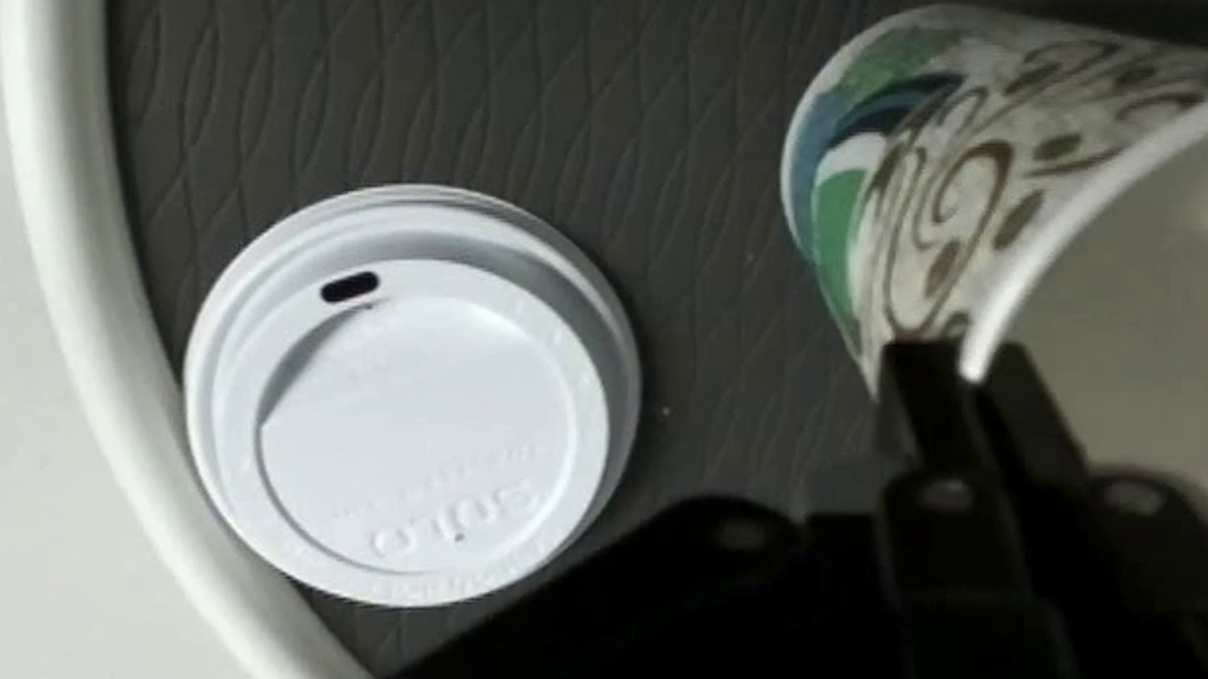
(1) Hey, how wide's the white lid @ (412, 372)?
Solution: roughly 9.0 centimetres
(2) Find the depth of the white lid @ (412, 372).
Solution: roughly 28.3 centimetres
